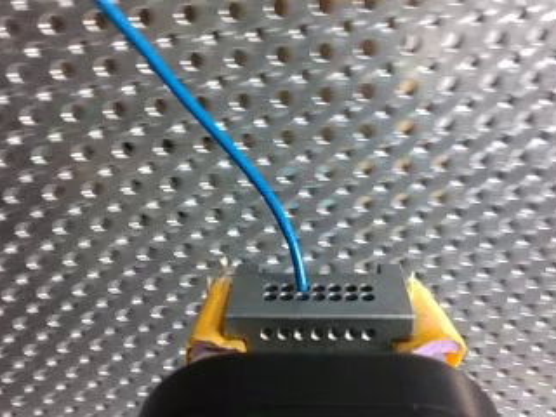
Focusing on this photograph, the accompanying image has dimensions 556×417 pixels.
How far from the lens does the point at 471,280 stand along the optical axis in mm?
300

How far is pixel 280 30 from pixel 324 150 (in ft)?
0.20

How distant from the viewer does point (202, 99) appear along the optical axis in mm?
258

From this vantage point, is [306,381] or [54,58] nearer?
[306,381]

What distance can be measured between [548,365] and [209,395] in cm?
32.0

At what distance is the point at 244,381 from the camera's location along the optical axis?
0.260 ft

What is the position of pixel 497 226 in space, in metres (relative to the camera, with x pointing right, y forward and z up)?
(0.122, 0.284, -0.010)

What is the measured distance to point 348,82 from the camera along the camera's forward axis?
0.25 meters

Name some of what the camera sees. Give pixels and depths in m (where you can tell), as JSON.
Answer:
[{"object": "dark grey perforated connector block", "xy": [318, 301], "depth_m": 0.116}, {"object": "thin blue cable", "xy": [204, 122]}]

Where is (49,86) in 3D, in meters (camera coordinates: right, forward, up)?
(-0.107, 0.255, 0.057)

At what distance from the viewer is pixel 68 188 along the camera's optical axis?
0.911ft

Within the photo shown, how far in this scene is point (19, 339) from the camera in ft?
1.05

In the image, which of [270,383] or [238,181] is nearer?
[270,383]

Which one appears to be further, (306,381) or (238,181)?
(238,181)

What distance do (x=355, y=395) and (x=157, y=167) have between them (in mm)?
214

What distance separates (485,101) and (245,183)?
127 mm

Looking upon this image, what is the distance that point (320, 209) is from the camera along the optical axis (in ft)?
0.93

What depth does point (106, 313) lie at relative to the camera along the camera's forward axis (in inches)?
12.32
